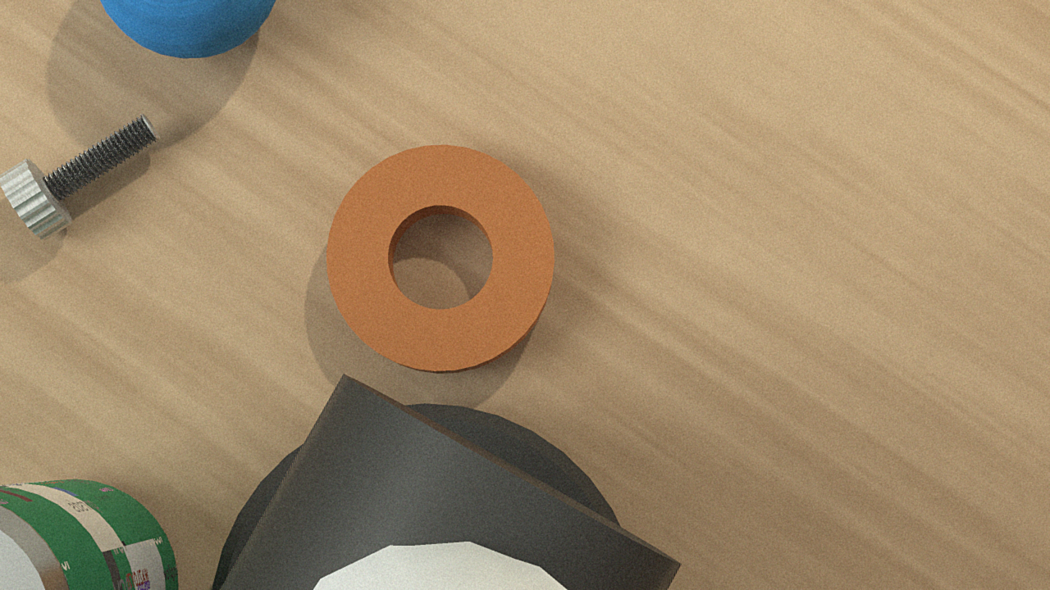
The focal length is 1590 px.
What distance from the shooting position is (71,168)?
0.489 metres

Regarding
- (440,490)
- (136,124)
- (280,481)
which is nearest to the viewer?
(440,490)

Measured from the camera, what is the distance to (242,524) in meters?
0.461

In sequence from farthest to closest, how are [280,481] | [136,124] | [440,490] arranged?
[136,124] > [280,481] > [440,490]

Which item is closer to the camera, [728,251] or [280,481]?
[280,481]

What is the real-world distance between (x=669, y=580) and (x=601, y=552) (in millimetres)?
39

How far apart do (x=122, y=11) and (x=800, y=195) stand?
0.215m

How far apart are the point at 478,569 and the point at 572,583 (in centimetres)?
3.8

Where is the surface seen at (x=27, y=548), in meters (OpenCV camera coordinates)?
(-0.117, 0.060, 0.374)

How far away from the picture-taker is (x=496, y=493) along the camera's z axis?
0.348 m

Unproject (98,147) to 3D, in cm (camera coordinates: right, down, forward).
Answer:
(-13.2, -4.5, 49.0)

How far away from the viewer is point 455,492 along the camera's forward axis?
348 mm

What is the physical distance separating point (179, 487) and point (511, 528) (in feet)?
0.598

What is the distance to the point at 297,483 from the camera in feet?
1.221

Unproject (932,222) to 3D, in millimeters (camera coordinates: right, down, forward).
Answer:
(129, -23, 503)

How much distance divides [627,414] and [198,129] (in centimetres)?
16.3

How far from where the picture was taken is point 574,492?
1.511 feet

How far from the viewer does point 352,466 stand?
0.359 meters

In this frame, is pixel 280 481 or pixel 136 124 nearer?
pixel 280 481

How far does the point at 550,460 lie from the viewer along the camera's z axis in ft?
1.514

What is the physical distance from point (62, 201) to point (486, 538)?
22.4 centimetres

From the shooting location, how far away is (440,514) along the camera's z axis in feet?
1.139
